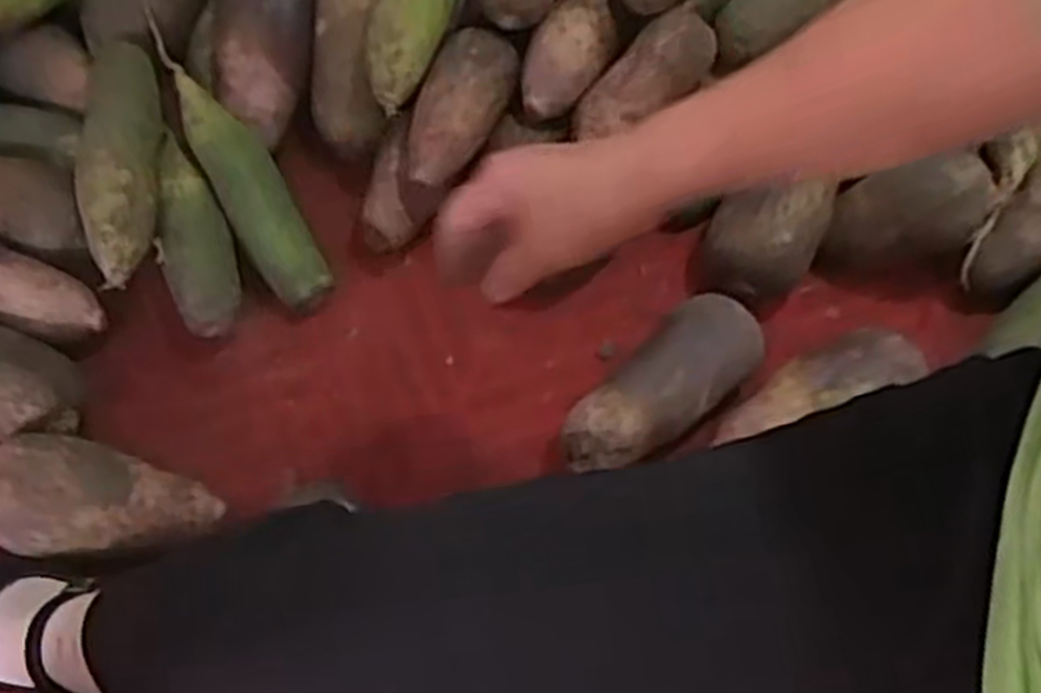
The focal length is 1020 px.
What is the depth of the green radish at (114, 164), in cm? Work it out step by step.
Edge pixels: (127, 41), (108, 288)
Real size ≈ 18.7 cm
Apparent size = √((127 − 108)² + (288 − 41)²) = 248 px
Distance = focal length × real size / apparent size = 1020 × 18.7 / 248 = 76.9 cm
